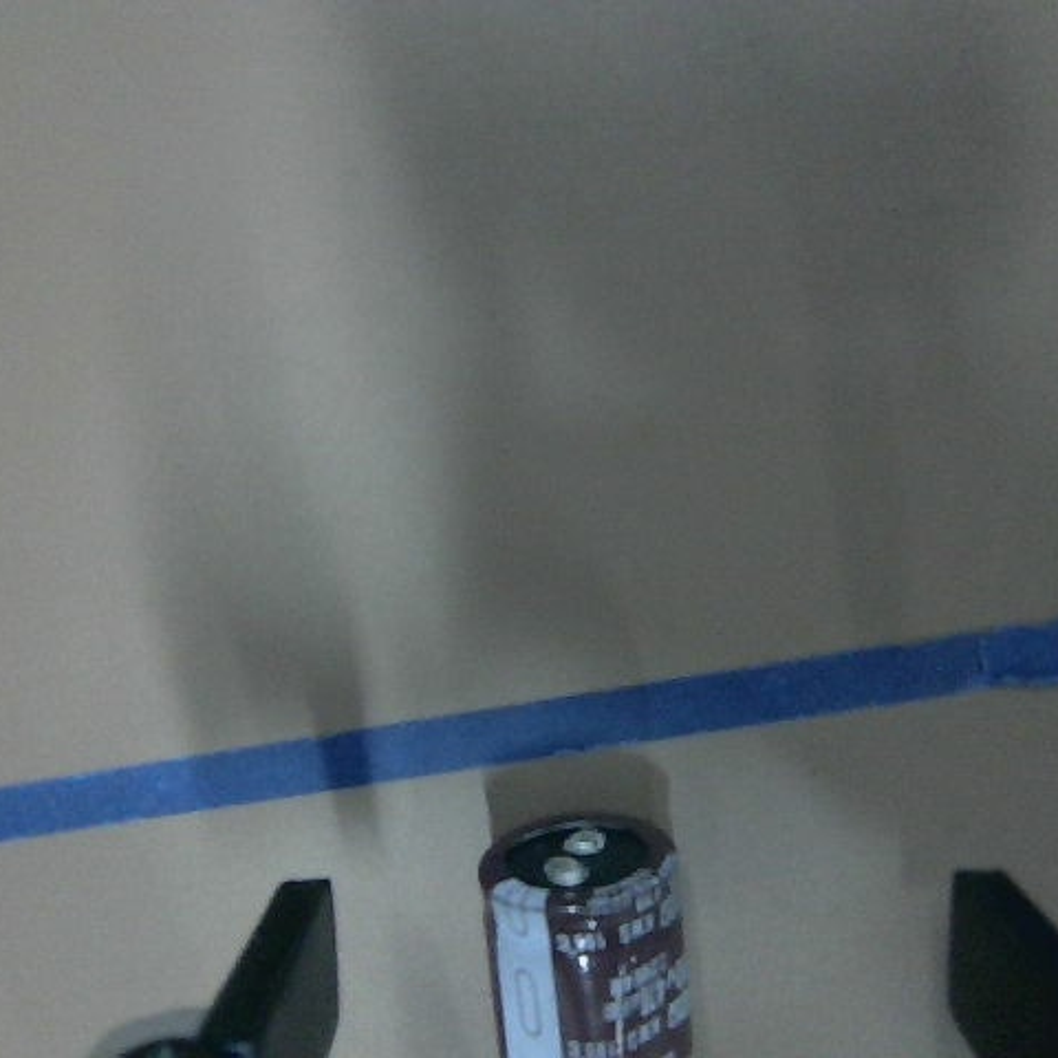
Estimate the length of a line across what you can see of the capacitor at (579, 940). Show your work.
Real size ~ 2.8 cm
Opposite edges: (490, 949), (681, 931)
Apparent size = sqrt((681 - 490)**2 + (949 - 931)**2) = 192 px
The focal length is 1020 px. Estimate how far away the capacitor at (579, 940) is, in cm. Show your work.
Depth = focal length * real size / apparent size = 1020 * 2.8 / 192 = 14.9 cm
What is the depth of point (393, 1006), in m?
0.18
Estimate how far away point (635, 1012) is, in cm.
14.5
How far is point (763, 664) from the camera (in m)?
0.16
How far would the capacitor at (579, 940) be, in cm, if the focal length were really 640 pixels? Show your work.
Depth = focal length * real size / apparent size = 640 * 2.8 / 192 = 9.3 cm
